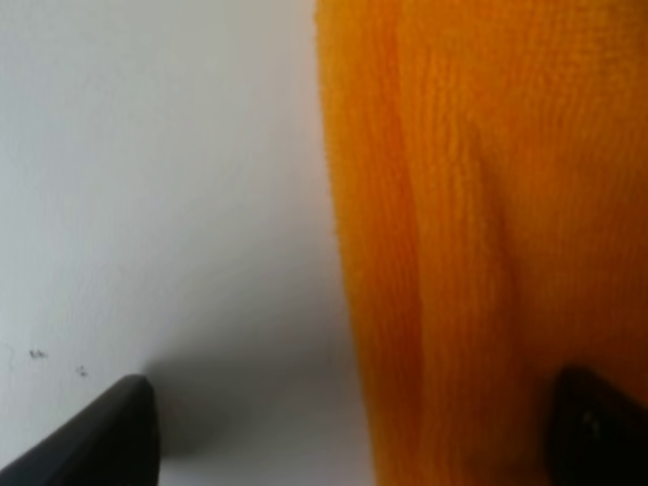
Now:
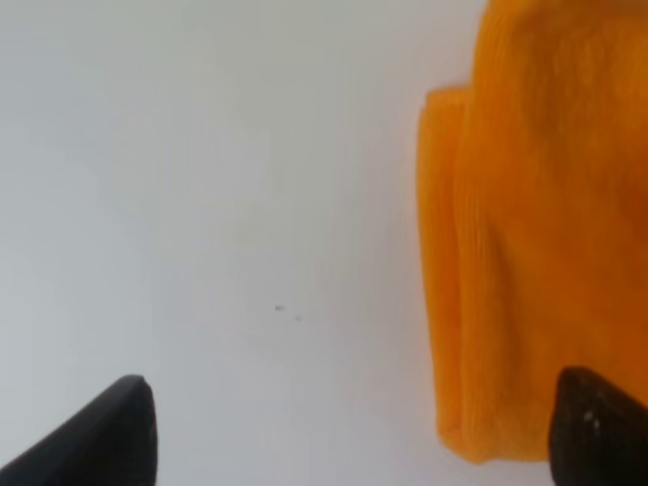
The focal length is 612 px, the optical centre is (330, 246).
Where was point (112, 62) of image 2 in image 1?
out of view
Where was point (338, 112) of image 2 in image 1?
out of view
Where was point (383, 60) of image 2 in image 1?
out of view
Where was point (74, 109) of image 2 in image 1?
out of view
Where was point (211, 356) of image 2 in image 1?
out of view
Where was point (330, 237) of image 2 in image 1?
[150, 201]
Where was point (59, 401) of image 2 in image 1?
out of view
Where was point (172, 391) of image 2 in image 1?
out of view
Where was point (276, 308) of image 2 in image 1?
[48, 356]
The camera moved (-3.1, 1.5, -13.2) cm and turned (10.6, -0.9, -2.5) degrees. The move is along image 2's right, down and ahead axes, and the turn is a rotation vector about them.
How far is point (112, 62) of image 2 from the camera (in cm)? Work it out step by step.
In image 1: out of view, so can't triangulate
Depth ≈ 23.1 cm
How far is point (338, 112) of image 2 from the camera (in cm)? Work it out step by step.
In image 1: out of view, so can't triangulate
Depth ≈ 24.1 cm
